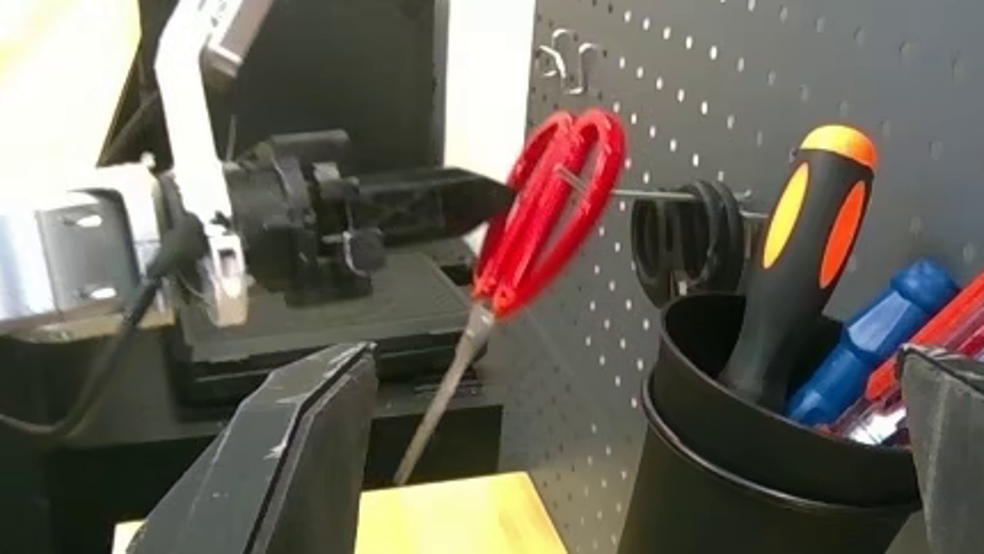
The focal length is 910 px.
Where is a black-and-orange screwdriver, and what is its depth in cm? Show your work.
Location: (815, 220)
Edges: (761, 247), (837, 278)
Size in the image = √((837 - 761)² + (278 - 247)²) = 82 px
True size ≈ 2.3 cm
Distance = focal length · true size / size in the image = 910 · 2.3 / 82 = 25.5 cm
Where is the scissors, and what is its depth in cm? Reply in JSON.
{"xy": [520, 262], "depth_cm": 35.6}
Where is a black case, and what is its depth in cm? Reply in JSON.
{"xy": [346, 56], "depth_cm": 147.1}
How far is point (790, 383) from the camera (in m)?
0.27
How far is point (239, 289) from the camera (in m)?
0.33
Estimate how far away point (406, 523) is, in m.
0.64
